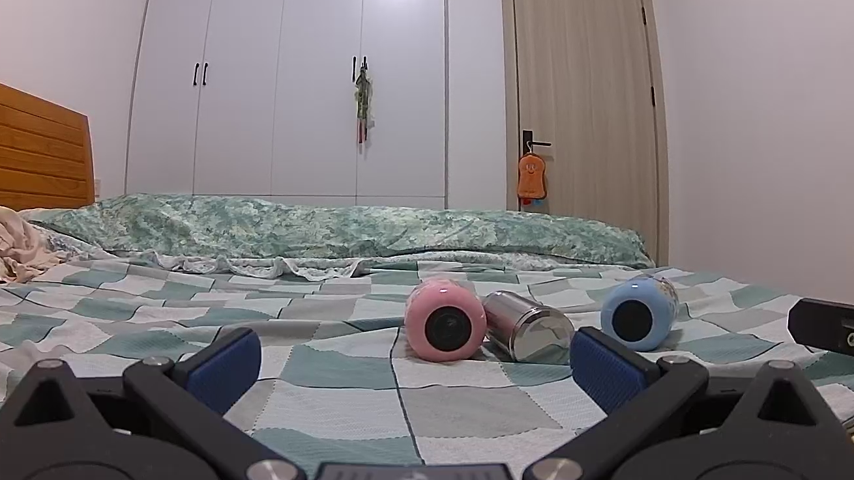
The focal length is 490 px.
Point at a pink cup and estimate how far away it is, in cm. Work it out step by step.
Position in the image: (442, 321)
Edges: (404, 320), (485, 320)
Apparent size = 485 - 404 = 81 px
Physical size ~ 8.1 cm
Distance = focal length * physical size / apparent size = 490 * 8.1 / 81 = 49.0 cm
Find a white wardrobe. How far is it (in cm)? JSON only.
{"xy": [302, 51], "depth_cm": 239.7}
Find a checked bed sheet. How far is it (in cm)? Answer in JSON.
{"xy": [321, 363], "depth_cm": 44.3}
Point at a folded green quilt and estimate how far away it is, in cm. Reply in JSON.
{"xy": [321, 226], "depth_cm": 125.6}
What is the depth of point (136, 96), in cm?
235.5
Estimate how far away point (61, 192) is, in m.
1.62
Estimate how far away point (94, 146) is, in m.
2.01
